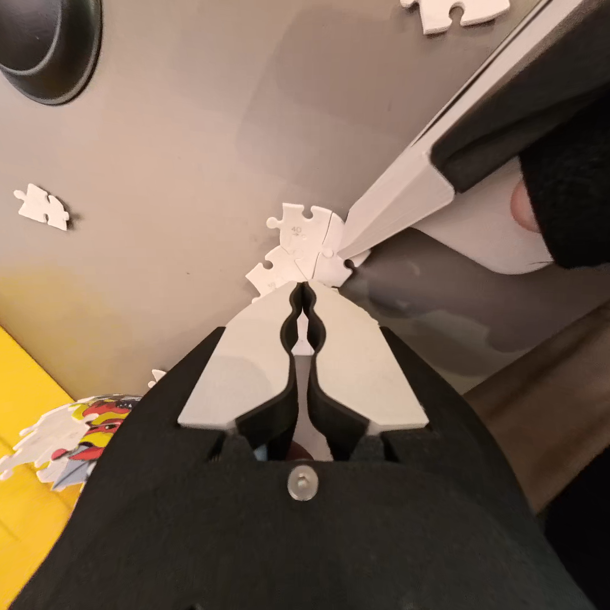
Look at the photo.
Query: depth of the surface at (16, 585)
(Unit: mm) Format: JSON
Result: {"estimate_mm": 149}
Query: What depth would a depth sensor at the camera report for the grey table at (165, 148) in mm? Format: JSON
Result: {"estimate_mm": 146}
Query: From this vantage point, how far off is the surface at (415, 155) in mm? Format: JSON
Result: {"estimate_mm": 72}
